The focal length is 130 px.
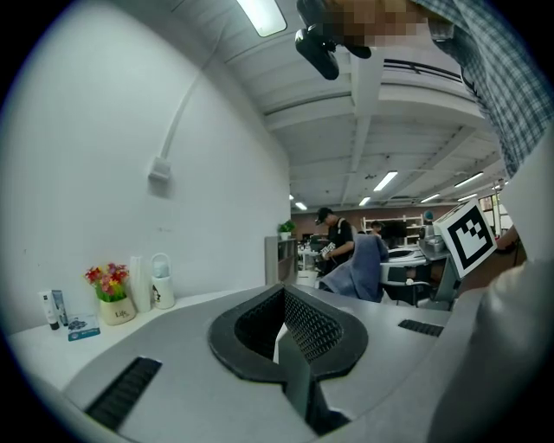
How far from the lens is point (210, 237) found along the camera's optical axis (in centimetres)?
73.6

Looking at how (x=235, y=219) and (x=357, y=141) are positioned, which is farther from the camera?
(x=357, y=141)

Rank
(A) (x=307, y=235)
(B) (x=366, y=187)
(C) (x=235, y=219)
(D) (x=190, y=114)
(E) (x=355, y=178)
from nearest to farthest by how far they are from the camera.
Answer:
(D) (x=190, y=114) → (C) (x=235, y=219) → (E) (x=355, y=178) → (B) (x=366, y=187) → (A) (x=307, y=235)

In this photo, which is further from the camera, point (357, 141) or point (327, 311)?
point (357, 141)

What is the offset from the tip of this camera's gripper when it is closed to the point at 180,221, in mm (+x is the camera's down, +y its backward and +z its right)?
(-47, -447, -504)

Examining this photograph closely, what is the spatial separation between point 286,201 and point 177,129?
5.885ft

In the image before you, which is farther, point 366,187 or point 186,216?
point 366,187

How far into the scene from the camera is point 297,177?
334.3 cm

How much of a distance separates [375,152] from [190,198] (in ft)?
10.14

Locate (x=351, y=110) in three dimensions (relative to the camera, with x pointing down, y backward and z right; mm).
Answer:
(-1254, -1105, 821)

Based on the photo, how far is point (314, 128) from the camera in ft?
5.62

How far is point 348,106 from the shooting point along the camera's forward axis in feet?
3.63

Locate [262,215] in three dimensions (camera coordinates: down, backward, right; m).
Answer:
(-0.052, -1.375, -0.183)

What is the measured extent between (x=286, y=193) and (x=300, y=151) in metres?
0.92

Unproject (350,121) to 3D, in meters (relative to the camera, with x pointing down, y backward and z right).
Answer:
(-1.445, -1.498, 1.030)

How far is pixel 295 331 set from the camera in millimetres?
78

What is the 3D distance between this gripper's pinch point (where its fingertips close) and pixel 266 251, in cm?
128.0

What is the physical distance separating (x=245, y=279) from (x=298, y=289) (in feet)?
3.51

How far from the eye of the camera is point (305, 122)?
5.281ft

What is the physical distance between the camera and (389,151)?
78.23 inches

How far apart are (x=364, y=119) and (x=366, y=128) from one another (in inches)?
6.40

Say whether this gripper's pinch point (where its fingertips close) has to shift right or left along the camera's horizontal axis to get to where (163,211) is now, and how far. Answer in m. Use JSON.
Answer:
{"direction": "left", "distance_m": 0.540}

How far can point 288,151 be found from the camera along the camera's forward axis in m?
2.30

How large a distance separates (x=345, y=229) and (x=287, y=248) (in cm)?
80.6

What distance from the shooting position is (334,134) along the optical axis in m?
1.81

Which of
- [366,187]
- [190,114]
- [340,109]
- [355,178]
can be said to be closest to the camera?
[190,114]

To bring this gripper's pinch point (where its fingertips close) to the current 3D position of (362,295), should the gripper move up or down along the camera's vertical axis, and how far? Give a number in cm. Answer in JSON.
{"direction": "down", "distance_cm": 4.1}
